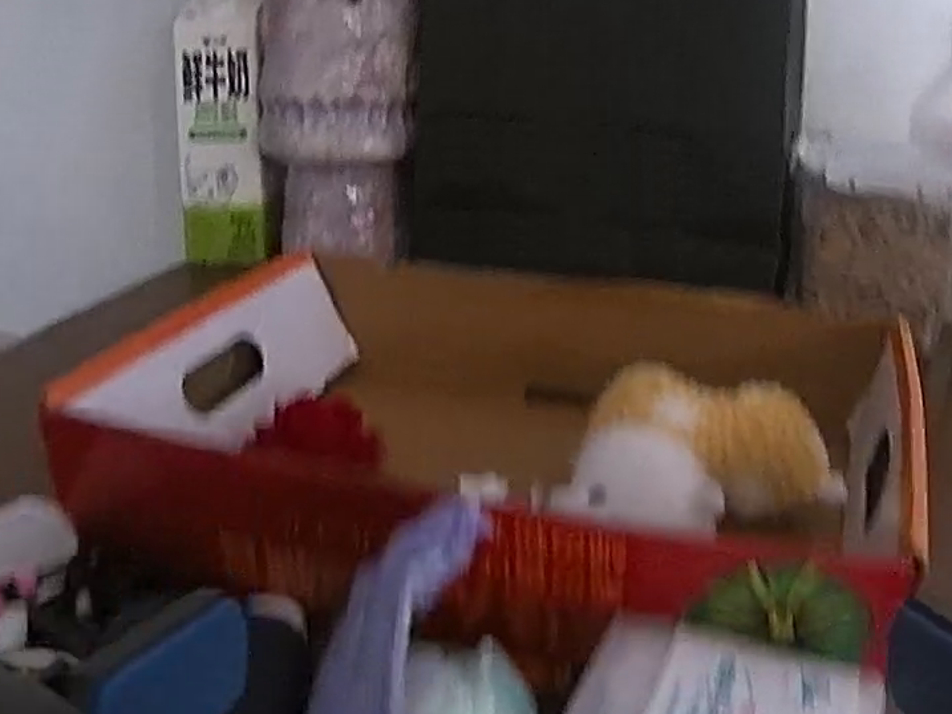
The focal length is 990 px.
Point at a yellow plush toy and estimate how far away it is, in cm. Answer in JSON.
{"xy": [754, 437], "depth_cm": 40.3}
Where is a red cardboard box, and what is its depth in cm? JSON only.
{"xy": [474, 370], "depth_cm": 54.9}
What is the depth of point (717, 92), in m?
0.596
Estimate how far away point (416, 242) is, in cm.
69.9
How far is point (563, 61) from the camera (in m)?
0.627
